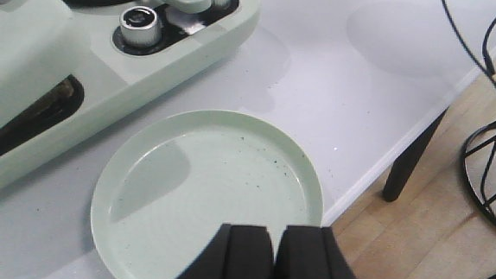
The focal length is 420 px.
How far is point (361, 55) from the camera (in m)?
0.485
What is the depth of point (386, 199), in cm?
126.8
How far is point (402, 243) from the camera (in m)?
1.199
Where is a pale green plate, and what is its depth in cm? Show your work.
Position in the image: (200, 170)
Edges: (93, 233), (302, 153)
Size in the image = √((302 - 93)² + (233 - 153)²) = 224 px
Real size ≈ 18.1 cm
Depth = focal length · real size / size in the image = 420 · 18.1 / 224 = 33.9 cm
